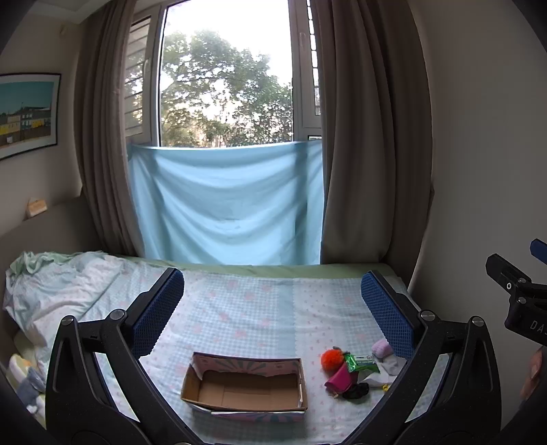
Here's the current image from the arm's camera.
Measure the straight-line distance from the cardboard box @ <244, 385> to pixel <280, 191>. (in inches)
38.2
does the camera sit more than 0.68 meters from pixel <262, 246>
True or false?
True
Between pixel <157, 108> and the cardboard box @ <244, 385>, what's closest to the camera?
cardboard box @ <244, 385>
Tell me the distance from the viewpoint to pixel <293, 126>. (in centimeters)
109.9
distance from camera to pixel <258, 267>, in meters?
1.084
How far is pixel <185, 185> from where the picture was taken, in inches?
47.6
